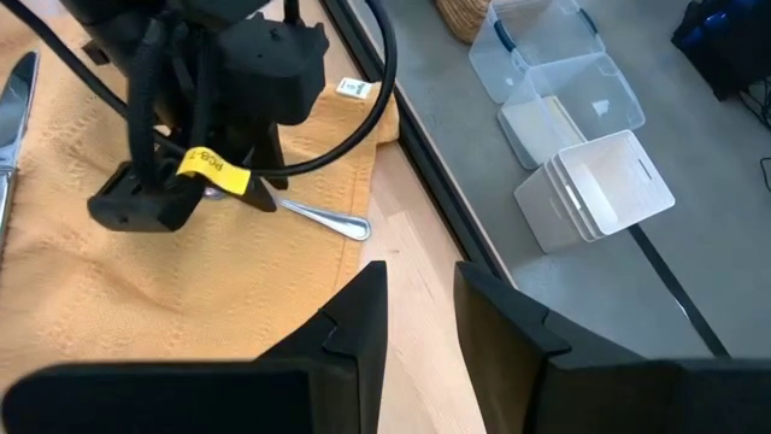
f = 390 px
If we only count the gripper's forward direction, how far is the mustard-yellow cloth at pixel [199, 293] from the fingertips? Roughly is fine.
Estimated 16cm.
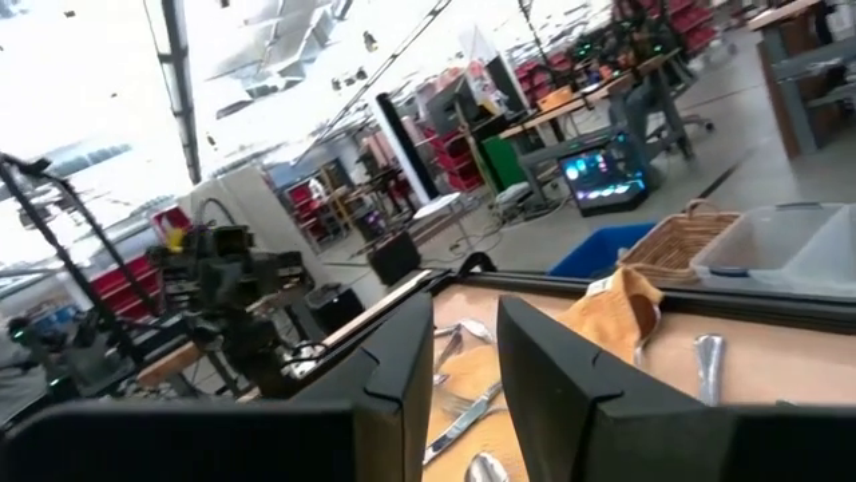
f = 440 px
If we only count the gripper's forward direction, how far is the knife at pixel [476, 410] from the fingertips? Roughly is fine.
Estimated 25cm.
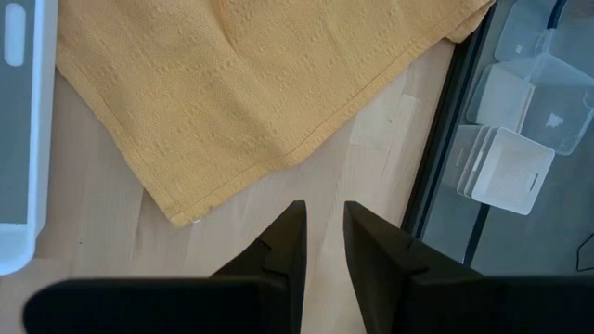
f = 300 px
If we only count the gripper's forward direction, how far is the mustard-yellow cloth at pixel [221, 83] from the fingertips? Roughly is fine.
Estimated 16cm.
